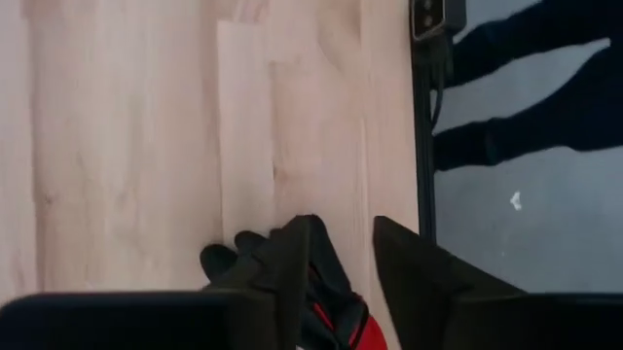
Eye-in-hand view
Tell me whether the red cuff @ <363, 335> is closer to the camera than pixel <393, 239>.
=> No
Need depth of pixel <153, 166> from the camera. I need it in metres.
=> 0.264 m
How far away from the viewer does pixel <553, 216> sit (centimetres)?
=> 115.9 cm
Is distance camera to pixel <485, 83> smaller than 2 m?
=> Yes
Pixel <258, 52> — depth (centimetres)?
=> 29.2 cm
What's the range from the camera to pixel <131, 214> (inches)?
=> 10.2 in
